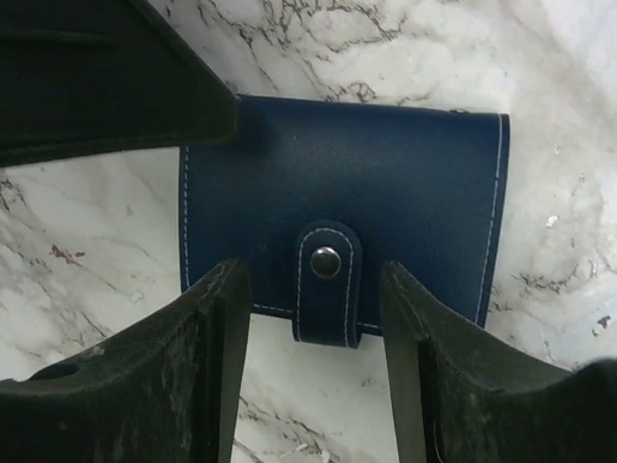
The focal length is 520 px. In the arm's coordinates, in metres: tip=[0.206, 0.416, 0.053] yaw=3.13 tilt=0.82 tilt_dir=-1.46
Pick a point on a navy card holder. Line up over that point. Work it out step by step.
Navy card holder: pixel (344, 187)
Going straight down, the gripper lands at: (320, 264)
Gap right in the image ≈ 0.007 m
Gap up in the image ≈ 0.023 m
Image right, in the arm's axes = (cos(yaw), sin(yaw)) = (cos(3.13), sin(3.13)) = (-1.000, 0.012)
Image up, in the arm's axes = (-sin(yaw), cos(yaw)) = (-0.012, -1.000)
Move = gap right × image right + gap up × image up = 0.007 × (-1.000, 0.012) + 0.023 × (-0.012, -1.000) = (-0.007, -0.023) m
Target = tip + move = (0.206, 0.416) + (-0.007, -0.023) = (0.199, 0.393) m
Distance to move = √((-0.007)² + (-0.023)²) = 0.024 m
Lined up before moving (within 0.02 m)? 0.024 ≥ 0.02, so no
